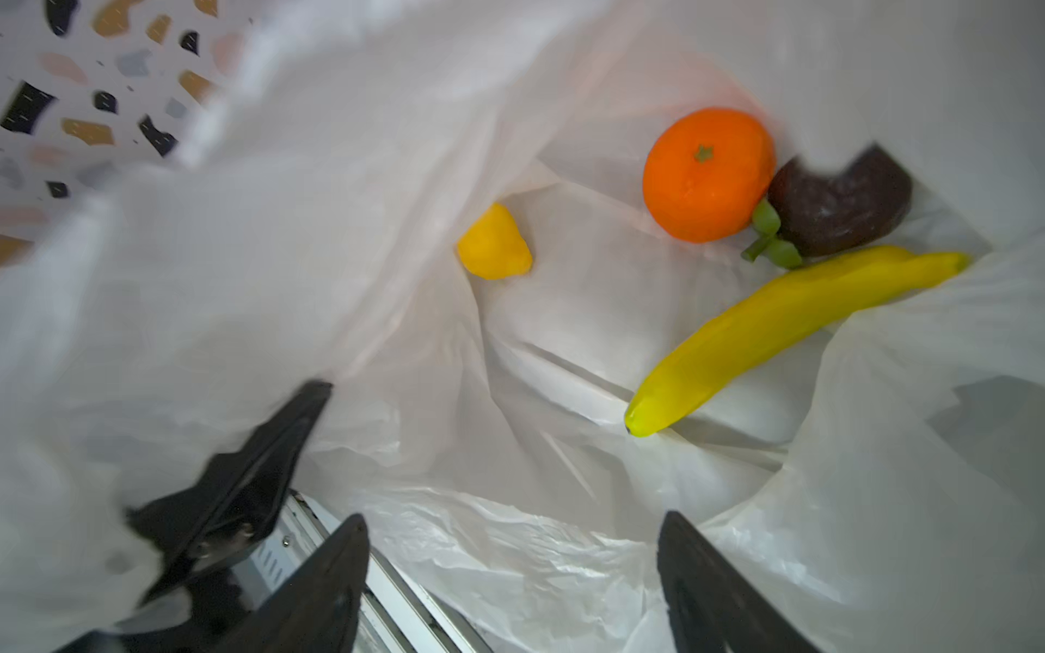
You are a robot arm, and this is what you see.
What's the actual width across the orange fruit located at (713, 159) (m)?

0.066 m

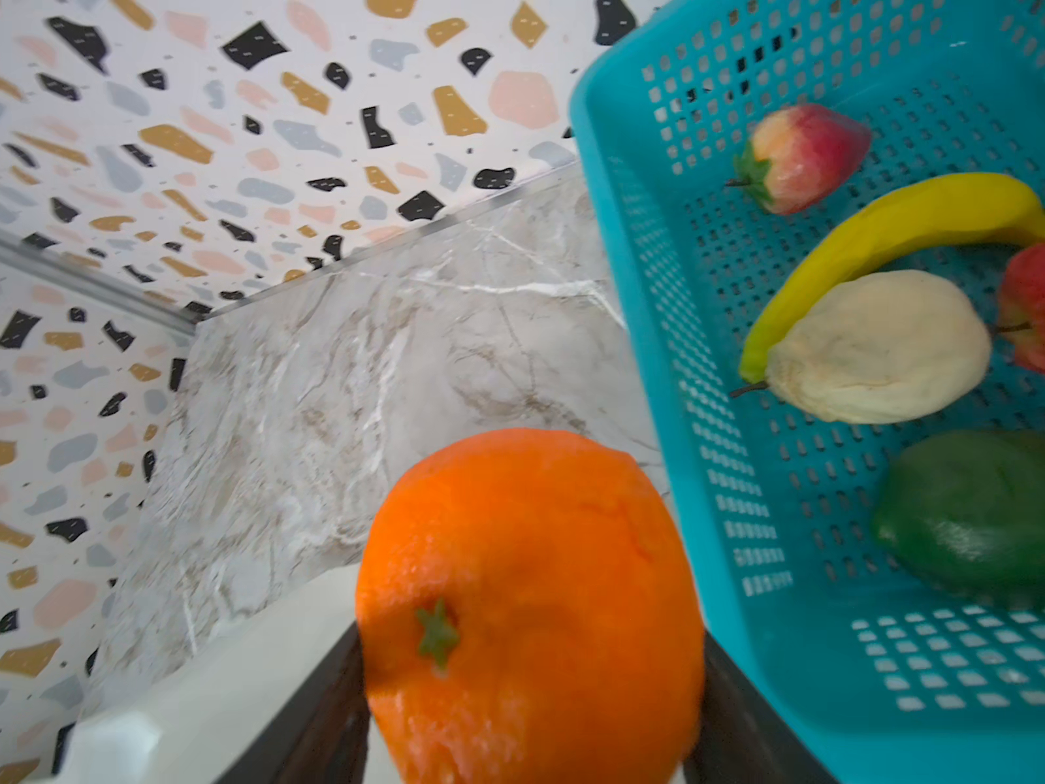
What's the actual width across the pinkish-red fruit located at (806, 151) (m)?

0.059 m

